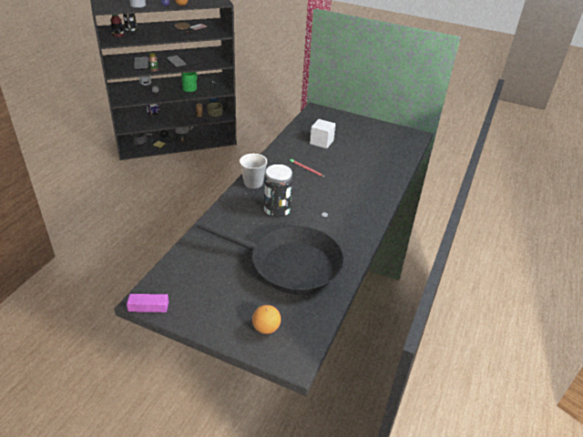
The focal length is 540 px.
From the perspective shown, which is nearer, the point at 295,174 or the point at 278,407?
the point at 295,174

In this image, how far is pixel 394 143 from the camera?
1940mm

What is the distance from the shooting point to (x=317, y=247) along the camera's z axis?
147.9cm

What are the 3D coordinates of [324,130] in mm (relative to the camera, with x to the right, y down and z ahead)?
(115, -304, 1850)

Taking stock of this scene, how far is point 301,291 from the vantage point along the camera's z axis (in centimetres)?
132.2

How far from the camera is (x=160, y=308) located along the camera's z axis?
4.181ft

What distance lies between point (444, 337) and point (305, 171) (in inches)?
40.10

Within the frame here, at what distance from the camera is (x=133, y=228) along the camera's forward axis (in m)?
2.704

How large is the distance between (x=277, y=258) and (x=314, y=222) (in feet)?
0.631

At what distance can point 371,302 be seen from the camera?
2395 mm

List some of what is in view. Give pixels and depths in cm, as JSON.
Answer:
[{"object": "box", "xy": [322, 133], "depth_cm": 186.0}, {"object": "cup", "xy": [253, 175], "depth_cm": 164.5}, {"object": "jar", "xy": [278, 190], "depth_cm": 151.5}, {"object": "pan", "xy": [291, 257], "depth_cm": 144.7}]

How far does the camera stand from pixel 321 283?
137.7 centimetres

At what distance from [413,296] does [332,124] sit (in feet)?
3.187

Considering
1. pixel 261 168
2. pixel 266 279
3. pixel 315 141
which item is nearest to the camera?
pixel 266 279

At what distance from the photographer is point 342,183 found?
5.679 feet

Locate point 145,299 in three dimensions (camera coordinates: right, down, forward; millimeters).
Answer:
(-348, 194, 1274)

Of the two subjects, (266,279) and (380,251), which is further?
(380,251)

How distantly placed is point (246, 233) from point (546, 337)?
151.4 centimetres
